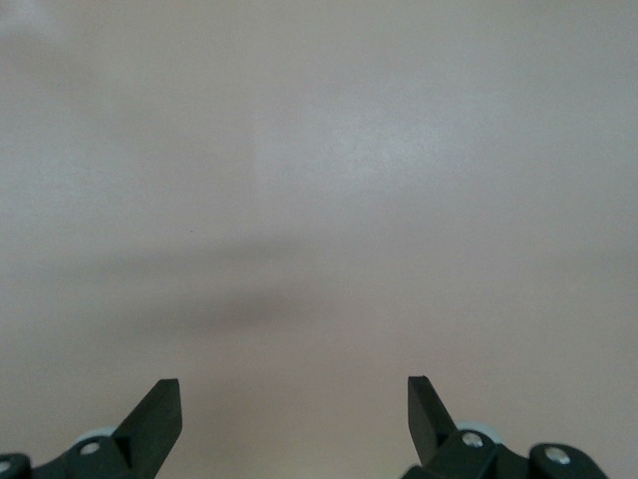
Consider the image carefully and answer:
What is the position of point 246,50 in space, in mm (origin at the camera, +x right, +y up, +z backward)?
(-113, 288, -580)

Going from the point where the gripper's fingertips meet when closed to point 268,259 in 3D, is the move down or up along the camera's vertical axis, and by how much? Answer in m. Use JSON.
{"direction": "up", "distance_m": 0.029}

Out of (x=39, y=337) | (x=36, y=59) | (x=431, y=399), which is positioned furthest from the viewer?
(x=39, y=337)

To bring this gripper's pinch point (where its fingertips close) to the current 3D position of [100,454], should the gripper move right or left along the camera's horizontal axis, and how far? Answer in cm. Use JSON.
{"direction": "left", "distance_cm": 4.8}

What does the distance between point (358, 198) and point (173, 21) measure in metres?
0.385

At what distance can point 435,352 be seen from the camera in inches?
25.44

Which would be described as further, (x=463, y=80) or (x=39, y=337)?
(x=39, y=337)

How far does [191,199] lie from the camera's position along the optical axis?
23.93 inches

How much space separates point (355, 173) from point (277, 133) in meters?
0.135

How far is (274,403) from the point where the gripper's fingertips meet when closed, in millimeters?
540

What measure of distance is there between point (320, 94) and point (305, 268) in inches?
10.75

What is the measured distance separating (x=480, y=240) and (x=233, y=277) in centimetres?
40.5

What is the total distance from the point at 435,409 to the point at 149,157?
596 mm

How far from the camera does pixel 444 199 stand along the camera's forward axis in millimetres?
614

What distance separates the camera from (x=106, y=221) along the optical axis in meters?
0.610

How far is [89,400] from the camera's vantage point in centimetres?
64.4

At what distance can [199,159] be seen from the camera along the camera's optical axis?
1.968ft

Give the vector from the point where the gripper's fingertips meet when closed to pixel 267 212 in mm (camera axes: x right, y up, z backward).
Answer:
(-74, 106, -449)

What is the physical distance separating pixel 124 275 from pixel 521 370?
0.683 metres

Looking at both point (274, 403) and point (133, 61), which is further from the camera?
point (274, 403)

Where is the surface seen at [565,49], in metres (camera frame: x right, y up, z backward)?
(0.374, 0.294, -0.586)

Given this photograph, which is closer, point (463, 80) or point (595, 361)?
point (463, 80)

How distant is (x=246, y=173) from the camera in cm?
60.4

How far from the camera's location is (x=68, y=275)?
2.032 feet

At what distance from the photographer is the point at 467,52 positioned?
23.03 inches

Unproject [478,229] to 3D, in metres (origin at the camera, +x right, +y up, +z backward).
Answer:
(0.254, 0.019, -0.621)

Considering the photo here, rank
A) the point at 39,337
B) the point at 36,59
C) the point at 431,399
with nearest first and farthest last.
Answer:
the point at 431,399
the point at 36,59
the point at 39,337
